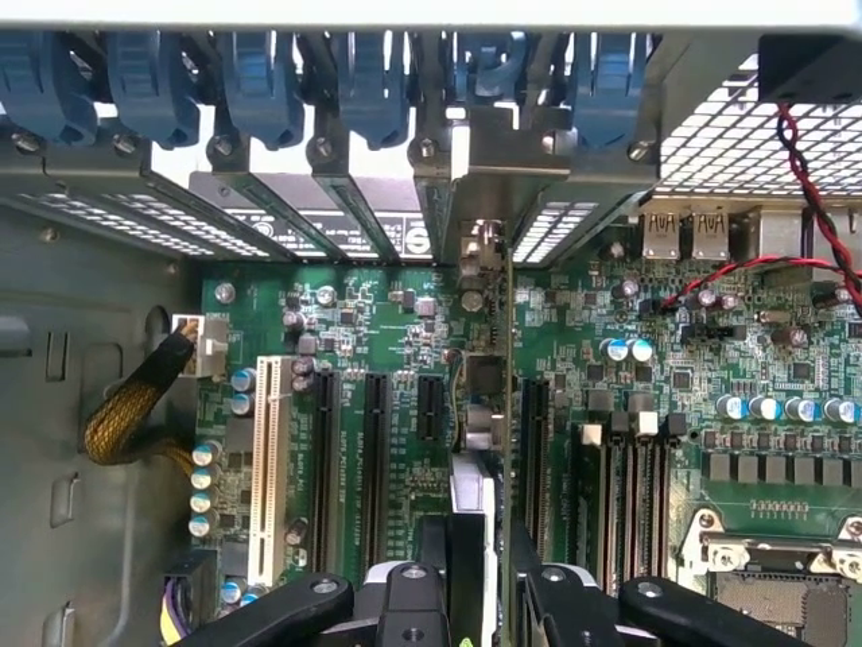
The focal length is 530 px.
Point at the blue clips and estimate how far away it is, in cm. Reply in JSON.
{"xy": [369, 81], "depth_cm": 9.0}
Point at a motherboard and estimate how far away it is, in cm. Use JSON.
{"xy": [754, 446], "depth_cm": 20.5}
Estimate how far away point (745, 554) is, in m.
0.200
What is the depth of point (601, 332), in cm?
21.0
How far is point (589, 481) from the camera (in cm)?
19.2
